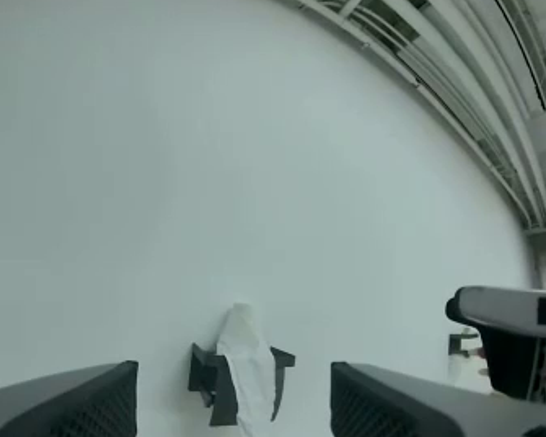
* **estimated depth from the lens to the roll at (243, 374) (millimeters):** 326
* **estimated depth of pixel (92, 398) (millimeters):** 44
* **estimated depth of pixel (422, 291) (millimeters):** 867
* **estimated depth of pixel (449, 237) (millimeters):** 1117
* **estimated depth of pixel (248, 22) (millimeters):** 783
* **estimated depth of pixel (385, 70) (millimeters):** 1273
